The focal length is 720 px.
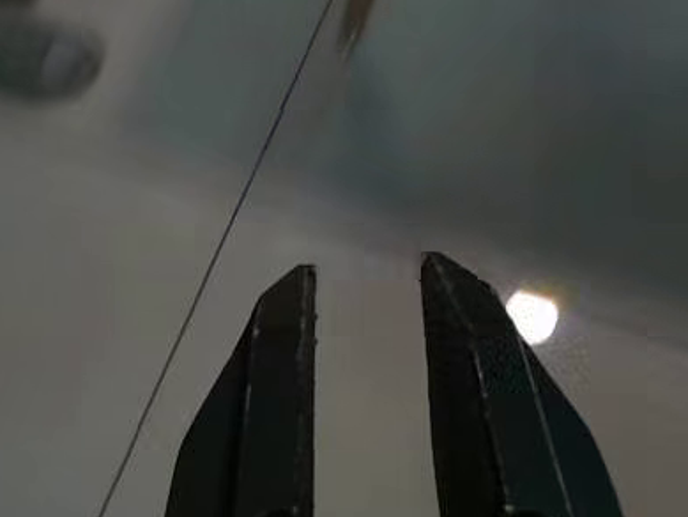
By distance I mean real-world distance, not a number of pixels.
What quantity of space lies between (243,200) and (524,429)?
759mm

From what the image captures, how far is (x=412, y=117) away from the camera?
856 mm

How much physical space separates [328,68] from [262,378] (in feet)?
2.733

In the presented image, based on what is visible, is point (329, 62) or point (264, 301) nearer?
point (264, 301)

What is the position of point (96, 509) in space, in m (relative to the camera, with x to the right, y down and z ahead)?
(-0.241, 0.242, 0.715)

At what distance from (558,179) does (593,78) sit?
0.459 feet

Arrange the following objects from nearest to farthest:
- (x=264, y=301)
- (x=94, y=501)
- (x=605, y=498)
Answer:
(x=605, y=498) < (x=264, y=301) < (x=94, y=501)

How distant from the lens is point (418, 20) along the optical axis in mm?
901

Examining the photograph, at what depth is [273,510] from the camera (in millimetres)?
70

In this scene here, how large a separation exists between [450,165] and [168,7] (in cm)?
42.2

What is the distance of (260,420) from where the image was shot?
77 millimetres

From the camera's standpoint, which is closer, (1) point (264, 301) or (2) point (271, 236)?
(1) point (264, 301)

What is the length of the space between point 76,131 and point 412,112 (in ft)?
1.325

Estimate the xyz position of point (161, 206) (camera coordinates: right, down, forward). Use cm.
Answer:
(-20.8, -6.0, 81.7)

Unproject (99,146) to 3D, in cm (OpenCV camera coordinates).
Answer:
(-29.0, -13.3, 83.8)

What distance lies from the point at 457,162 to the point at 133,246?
1.255 ft

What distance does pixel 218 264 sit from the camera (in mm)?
792

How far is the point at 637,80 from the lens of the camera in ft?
2.828

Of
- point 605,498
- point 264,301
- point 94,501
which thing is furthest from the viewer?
point 94,501

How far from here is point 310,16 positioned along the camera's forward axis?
90.2 centimetres

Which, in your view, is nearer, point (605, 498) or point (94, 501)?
point (605, 498)

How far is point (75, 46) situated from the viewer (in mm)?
876

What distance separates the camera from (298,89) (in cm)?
86.7
